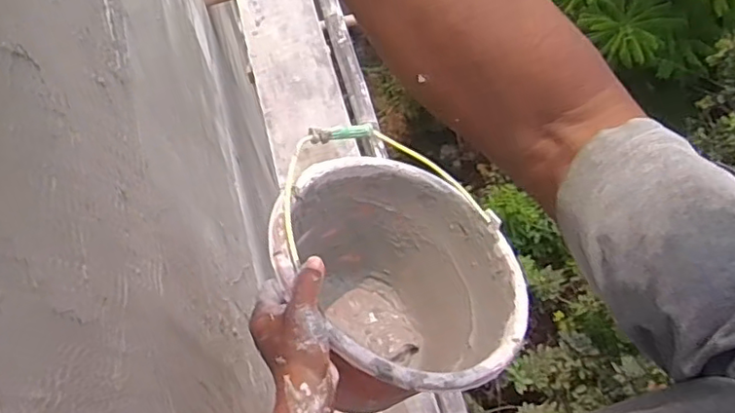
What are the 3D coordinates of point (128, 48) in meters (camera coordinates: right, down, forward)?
(-0.289, -0.191, 0.732)

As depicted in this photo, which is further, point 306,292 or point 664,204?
point 306,292

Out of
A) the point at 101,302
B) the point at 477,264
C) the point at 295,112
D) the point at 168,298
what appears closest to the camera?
the point at 101,302

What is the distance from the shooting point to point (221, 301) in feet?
2.866

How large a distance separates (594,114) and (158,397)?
401mm

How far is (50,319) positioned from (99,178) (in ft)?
0.605

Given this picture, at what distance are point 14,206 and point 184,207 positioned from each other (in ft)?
1.626

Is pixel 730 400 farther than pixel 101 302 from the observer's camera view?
No

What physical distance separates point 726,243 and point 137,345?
417mm

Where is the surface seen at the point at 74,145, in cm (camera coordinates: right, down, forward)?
(-22.2, -4.6, 46.1)

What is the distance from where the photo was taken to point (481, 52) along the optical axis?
300 millimetres

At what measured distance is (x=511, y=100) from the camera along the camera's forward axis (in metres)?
0.306

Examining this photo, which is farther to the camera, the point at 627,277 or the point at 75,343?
the point at 75,343

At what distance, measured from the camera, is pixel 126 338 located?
0.461 m

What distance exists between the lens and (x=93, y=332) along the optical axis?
0.405m

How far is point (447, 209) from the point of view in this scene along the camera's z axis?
699 mm

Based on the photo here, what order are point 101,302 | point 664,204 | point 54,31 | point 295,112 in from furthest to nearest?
point 295,112, point 54,31, point 101,302, point 664,204

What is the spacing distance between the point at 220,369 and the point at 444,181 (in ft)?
1.154

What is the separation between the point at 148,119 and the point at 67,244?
0.383m

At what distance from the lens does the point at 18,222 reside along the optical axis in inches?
13.11

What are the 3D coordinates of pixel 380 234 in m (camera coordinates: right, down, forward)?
(0.016, 0.034, 0.750)

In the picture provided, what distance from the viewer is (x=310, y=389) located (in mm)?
483

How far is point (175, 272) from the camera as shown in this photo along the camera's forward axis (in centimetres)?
67.5
